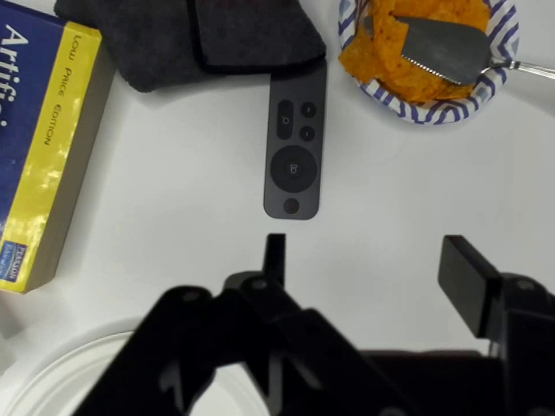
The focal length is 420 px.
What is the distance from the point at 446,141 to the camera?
36.9 centimetres

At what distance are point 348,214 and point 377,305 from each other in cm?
8.4

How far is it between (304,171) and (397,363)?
0.261 m

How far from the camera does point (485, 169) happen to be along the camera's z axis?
37.4 cm

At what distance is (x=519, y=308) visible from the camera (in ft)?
0.340

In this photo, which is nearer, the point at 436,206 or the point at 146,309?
the point at 146,309

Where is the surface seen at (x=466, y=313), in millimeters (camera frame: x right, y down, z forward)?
(63, 35, 141)

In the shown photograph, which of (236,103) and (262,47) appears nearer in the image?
(262,47)

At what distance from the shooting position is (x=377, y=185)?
0.362 meters

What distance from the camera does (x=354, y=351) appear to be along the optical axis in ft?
0.289

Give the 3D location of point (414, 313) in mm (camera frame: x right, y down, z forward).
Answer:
(120, 92, 369)

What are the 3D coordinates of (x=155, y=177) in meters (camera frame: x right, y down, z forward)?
(-0.096, -0.024, 0.337)

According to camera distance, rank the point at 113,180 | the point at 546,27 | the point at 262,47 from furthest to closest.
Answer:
1. the point at 546,27
2. the point at 113,180
3. the point at 262,47

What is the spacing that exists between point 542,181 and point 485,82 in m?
0.112

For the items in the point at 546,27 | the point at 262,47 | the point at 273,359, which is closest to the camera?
the point at 273,359

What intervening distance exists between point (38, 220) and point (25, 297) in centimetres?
8.2

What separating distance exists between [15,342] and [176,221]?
15.2 centimetres

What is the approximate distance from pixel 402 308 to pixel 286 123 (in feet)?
0.617

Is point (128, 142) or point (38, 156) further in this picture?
point (128, 142)

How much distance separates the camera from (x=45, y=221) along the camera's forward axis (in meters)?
0.286

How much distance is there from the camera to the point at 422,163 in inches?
14.44

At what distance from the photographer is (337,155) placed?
356mm

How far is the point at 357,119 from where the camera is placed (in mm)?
358
